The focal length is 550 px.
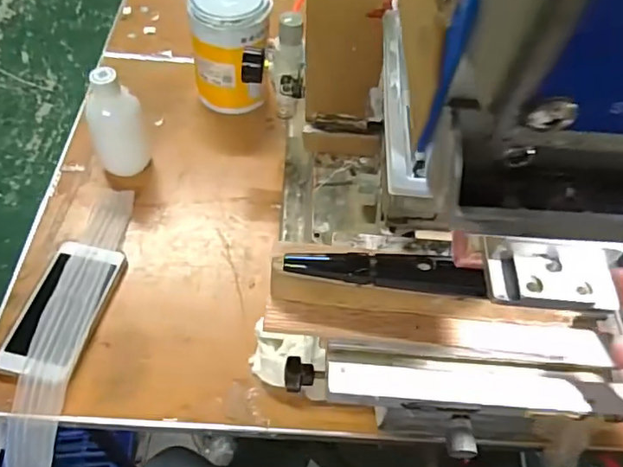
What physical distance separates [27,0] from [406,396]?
2.22 m

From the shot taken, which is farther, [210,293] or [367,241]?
[210,293]

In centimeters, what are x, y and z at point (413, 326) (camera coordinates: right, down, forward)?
(6.7, 6.1, 36.4)

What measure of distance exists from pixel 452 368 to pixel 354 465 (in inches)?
32.81

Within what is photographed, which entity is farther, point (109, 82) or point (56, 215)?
point (56, 215)

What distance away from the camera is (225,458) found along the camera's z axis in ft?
3.70

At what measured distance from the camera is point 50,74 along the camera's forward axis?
5.920 ft

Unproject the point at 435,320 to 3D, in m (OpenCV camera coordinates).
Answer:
(0.081, 0.056, 0.362)

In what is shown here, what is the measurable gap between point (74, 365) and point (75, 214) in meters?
0.21

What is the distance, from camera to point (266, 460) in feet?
3.74

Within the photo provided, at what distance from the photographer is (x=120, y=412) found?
1.753 feet

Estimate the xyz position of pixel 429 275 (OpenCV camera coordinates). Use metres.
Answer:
(0.074, 0.026, 0.348)

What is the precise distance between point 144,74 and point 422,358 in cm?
64.8

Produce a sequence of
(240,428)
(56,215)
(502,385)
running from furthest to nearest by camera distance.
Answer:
(56,215), (240,428), (502,385)

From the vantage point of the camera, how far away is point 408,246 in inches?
16.06

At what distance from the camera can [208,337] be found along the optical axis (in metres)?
0.58

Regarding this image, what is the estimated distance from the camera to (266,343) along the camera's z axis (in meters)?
0.56

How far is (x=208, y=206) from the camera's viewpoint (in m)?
0.68

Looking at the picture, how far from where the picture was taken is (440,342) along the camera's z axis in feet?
1.19

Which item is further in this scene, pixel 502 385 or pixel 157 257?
pixel 157 257

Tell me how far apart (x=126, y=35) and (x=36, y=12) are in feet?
4.63

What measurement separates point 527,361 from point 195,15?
55.4cm

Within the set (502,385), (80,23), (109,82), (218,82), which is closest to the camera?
(502,385)
